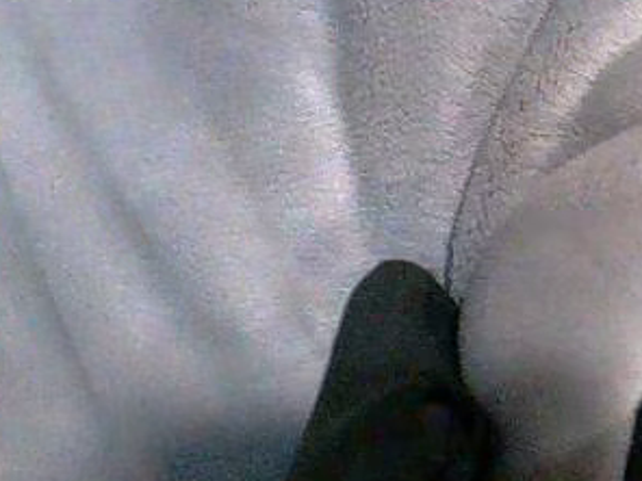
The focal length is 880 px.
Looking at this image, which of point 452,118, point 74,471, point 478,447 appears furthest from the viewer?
point 74,471

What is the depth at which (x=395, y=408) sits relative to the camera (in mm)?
64

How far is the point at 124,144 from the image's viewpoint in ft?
0.364

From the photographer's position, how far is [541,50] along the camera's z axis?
0.277ft

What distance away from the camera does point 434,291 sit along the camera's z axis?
87 mm

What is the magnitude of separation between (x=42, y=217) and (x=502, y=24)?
65 millimetres

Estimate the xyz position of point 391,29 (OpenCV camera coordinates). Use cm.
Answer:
(0.8, -2.2, 9.4)

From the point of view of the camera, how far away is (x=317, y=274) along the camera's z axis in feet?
0.329

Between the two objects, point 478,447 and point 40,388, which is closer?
point 478,447

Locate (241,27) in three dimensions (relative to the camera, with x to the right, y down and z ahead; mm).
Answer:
(-9, -24, 103)

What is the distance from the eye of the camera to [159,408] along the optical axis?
0.106 m

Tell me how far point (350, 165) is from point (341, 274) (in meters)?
0.012

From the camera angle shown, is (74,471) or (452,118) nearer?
(452,118)

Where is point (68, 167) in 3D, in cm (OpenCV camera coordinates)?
(-3.1, -0.9, 11.7)

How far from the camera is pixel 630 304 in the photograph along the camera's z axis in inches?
2.62

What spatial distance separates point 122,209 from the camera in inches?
4.33

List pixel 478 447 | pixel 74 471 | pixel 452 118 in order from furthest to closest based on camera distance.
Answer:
pixel 74 471 → pixel 452 118 → pixel 478 447

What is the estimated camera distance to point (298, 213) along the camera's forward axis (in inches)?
3.98

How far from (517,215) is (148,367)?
49 mm

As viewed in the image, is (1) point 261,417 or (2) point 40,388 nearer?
(1) point 261,417
